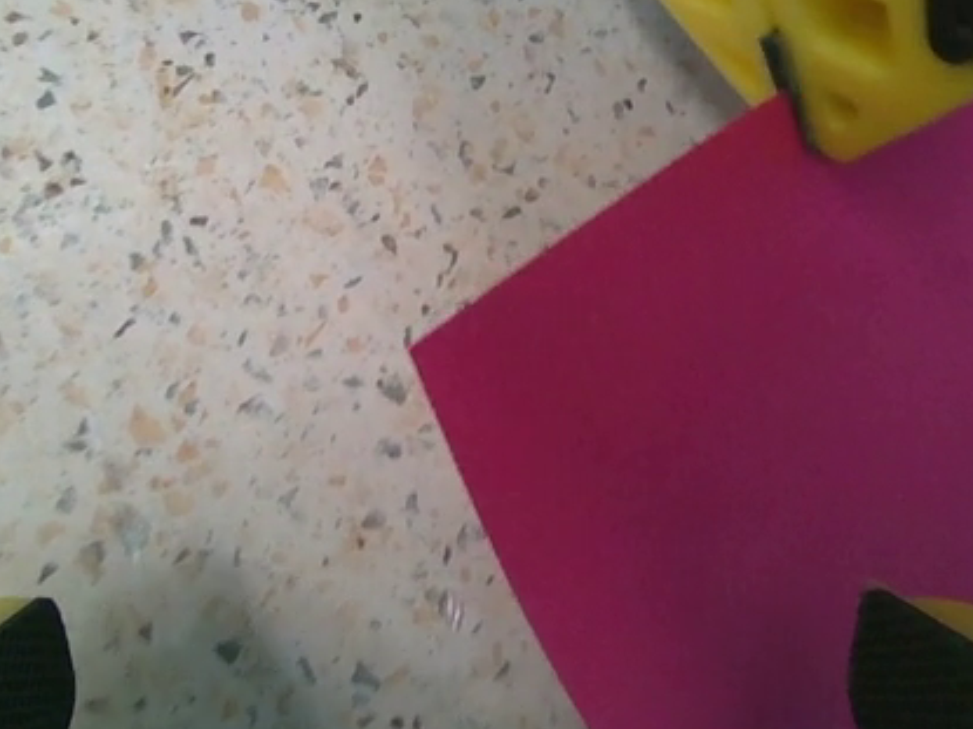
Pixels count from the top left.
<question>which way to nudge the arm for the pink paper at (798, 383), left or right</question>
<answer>Right</answer>
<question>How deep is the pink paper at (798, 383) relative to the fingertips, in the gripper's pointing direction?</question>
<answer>4.1 centimeters</answer>
